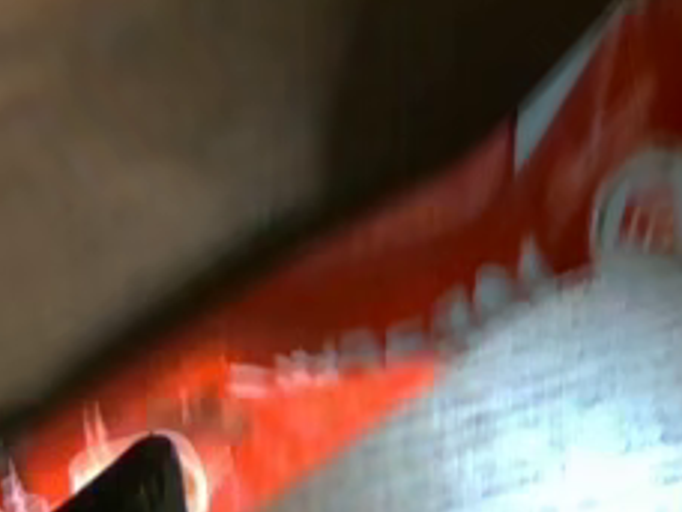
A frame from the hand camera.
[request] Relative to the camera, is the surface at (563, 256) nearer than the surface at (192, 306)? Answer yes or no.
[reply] Yes.
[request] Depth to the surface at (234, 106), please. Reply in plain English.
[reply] The surface at (234, 106) sits about 132 mm away.
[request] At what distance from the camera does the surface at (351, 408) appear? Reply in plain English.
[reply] The camera is 125 mm from the surface at (351, 408).
